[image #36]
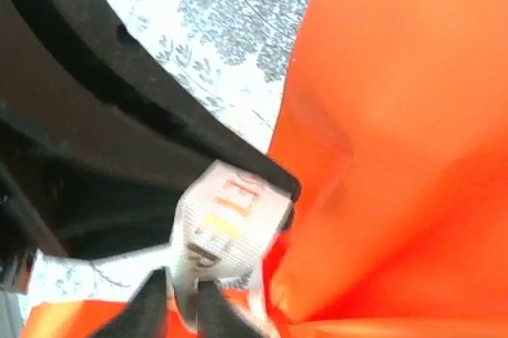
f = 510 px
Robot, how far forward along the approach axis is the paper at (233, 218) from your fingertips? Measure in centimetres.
Approximately 0.8 cm
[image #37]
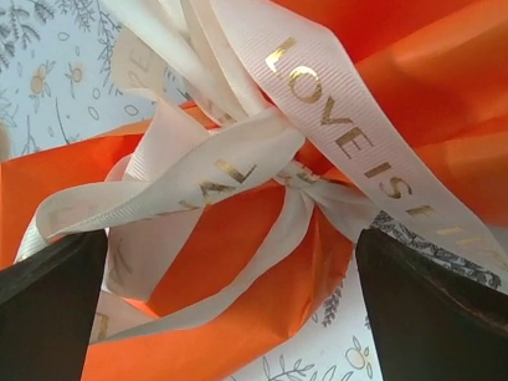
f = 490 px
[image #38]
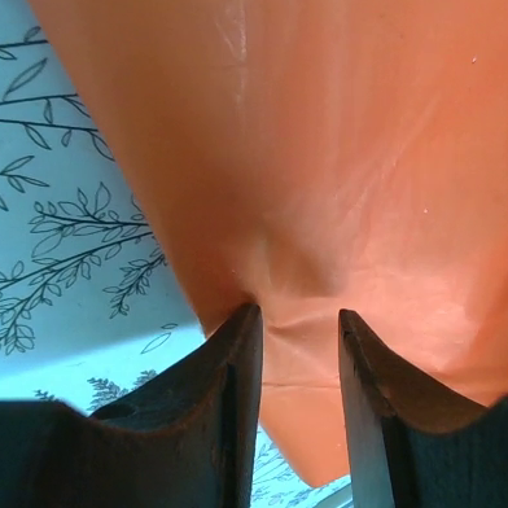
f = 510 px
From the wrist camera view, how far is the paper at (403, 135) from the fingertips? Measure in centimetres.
Approximately 5.9 cm
